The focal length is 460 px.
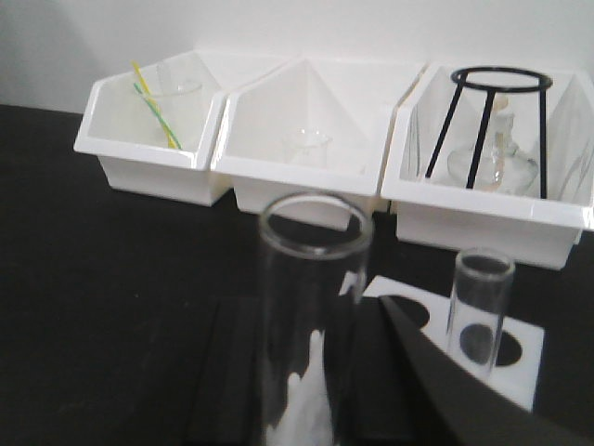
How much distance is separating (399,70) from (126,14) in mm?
388

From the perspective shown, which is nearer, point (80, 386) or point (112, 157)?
point (80, 386)

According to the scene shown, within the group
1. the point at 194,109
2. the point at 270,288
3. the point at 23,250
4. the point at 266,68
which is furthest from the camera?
the point at 266,68

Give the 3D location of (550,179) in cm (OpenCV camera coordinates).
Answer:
(24.4, -2.8, 44.8)

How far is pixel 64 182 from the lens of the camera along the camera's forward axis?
0.530 meters

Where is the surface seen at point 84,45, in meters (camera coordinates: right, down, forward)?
(-0.319, -0.245, 0.699)

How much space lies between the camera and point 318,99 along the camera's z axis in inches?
22.90

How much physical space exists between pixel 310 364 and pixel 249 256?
306 millimetres

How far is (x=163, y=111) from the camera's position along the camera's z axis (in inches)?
20.08

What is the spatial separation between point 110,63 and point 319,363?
715 mm

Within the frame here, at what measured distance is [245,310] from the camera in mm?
99

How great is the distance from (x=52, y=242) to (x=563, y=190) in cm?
46.2

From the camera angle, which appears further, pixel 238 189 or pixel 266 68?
pixel 266 68

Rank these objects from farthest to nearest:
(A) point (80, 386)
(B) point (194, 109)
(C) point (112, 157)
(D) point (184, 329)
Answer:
(B) point (194, 109) > (C) point (112, 157) > (D) point (184, 329) > (A) point (80, 386)

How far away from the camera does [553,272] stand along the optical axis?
362mm

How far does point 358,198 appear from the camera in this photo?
39.2 centimetres

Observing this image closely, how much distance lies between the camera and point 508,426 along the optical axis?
0.205 feet

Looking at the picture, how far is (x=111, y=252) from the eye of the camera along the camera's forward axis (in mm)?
401

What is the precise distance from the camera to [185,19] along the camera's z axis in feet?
2.025

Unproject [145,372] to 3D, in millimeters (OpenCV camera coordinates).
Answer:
(-93, 101, 285)

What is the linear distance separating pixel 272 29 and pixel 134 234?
315 millimetres

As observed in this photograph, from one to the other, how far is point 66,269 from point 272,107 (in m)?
0.254
